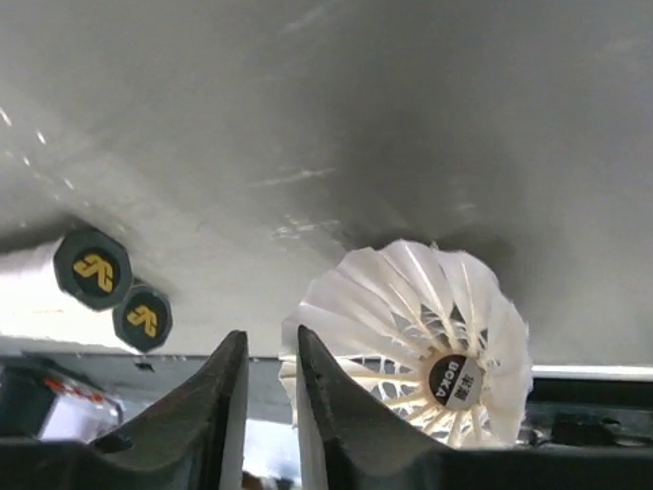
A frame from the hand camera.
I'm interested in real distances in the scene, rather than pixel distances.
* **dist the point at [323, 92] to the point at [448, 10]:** 3 centimeters
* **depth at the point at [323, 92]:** 10 centimeters
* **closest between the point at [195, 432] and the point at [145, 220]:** the point at [195, 432]
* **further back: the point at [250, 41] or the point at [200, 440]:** the point at [250, 41]
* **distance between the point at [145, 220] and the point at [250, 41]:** 9 centimeters
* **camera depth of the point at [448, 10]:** 8 centimeters
